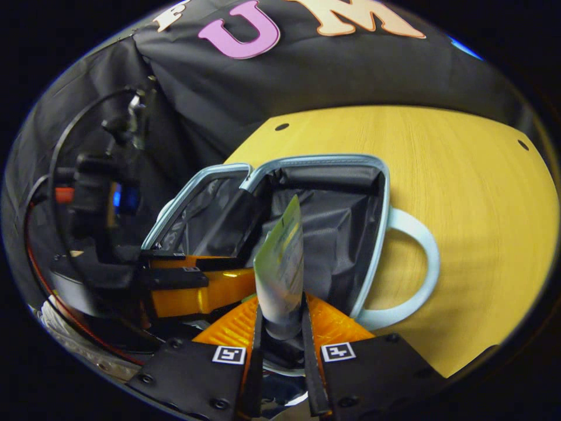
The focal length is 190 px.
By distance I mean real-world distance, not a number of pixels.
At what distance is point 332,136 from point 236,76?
482 millimetres

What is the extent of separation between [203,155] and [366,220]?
890 mm

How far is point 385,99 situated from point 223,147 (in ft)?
2.58

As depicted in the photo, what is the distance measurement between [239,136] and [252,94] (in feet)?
0.87

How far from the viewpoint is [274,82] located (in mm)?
512

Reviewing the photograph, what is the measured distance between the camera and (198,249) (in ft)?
0.87

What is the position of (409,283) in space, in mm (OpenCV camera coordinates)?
(160, 101, 174)

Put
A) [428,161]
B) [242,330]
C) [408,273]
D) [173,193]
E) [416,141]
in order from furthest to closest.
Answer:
[173,193]
[416,141]
[428,161]
[408,273]
[242,330]

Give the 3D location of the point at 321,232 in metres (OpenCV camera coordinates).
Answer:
(0.058, 0.035, 0.261)

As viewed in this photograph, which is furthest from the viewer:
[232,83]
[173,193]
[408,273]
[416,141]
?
[173,193]

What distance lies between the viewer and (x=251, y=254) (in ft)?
0.98

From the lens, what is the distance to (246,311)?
10.4 cm

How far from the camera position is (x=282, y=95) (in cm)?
56.1

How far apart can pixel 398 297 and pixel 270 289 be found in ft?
0.61

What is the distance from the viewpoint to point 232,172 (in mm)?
381

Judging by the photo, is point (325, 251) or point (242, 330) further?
point (325, 251)

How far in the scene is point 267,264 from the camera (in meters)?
0.08

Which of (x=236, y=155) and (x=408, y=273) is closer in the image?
(x=408, y=273)

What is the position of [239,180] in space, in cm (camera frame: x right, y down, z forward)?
(-8.4, -7.0, 37.0)

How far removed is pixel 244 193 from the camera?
0.30m

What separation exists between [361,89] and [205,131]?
0.74m

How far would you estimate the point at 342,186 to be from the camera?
0.26 m

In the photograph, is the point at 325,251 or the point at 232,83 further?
the point at 232,83
